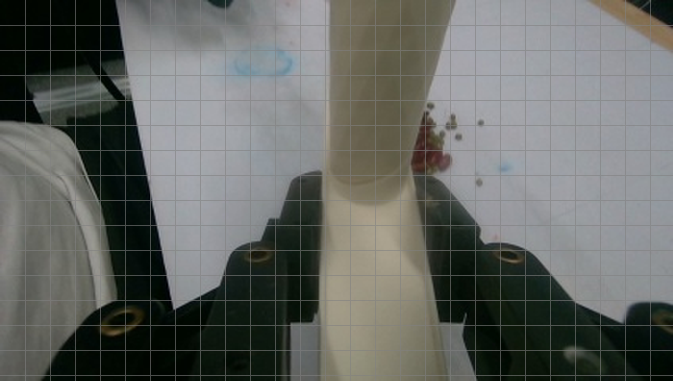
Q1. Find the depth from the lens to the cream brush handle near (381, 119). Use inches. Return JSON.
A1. {"result_in": 3}

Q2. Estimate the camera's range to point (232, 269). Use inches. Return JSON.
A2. {"result_in": 3}

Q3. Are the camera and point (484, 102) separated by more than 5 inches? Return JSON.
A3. {"result": true}

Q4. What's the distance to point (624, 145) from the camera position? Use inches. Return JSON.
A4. {"result_in": 11}

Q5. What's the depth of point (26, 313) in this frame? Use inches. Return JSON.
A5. {"result_in": 7}

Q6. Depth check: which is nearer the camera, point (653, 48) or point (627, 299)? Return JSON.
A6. {"result": "point (627, 299)"}

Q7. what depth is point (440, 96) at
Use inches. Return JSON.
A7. {"result_in": 11}

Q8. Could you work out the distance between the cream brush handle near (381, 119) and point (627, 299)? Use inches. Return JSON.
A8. {"result_in": 8}

